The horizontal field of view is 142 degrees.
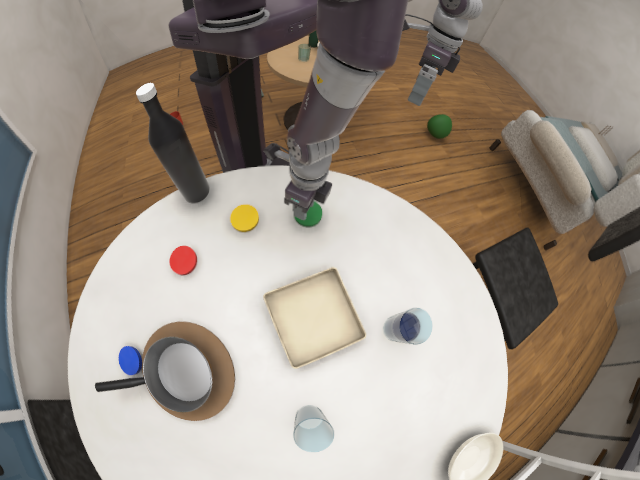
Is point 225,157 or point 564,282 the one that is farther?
point 564,282

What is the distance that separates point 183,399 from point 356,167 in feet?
5.09

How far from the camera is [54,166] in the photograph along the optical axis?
1097mm

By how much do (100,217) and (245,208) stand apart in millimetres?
1491

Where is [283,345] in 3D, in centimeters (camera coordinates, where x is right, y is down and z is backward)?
(-7.3, 21.2, -48.5)

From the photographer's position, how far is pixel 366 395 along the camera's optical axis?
489mm

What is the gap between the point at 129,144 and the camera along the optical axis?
1528 millimetres

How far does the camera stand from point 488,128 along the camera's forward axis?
2056 millimetres

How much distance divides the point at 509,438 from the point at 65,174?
3.77m

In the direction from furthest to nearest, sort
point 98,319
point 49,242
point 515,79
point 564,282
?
point 515,79 > point 564,282 > point 49,242 > point 98,319

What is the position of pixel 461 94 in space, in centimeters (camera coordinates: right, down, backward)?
(155.3, -159.7, -221.4)

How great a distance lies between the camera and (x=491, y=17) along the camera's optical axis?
2.57 metres

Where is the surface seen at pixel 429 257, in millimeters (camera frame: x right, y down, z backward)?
(283, 45, -624)

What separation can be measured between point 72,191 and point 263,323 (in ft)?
6.77

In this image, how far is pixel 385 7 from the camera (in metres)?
0.13

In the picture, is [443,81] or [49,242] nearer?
[49,242]

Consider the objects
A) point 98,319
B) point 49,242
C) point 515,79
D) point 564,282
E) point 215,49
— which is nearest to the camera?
point 215,49

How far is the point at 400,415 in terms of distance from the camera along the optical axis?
47.5cm

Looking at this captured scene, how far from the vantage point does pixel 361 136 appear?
174.1 cm

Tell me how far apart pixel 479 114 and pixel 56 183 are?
3827 millimetres

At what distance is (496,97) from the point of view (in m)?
2.38

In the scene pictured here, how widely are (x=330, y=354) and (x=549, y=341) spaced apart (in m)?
2.04

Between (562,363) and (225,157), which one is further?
(562,363)
